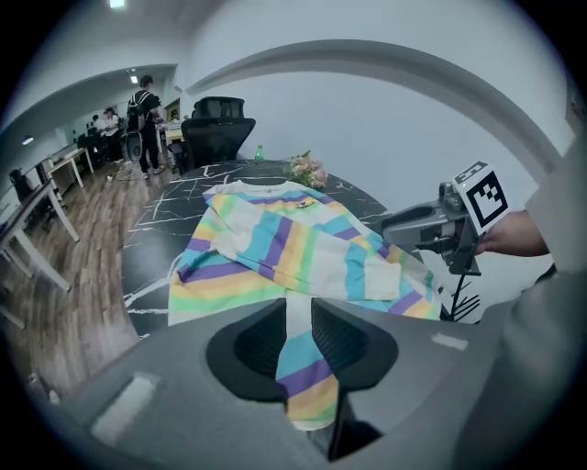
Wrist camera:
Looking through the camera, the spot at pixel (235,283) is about 0.180 m away.
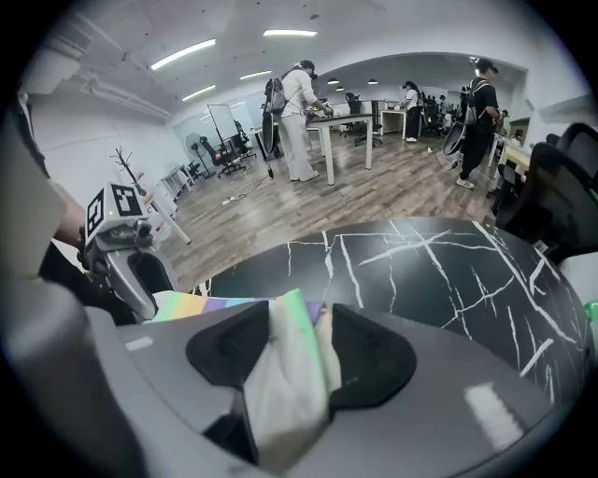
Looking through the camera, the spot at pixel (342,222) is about 1.205 m away.
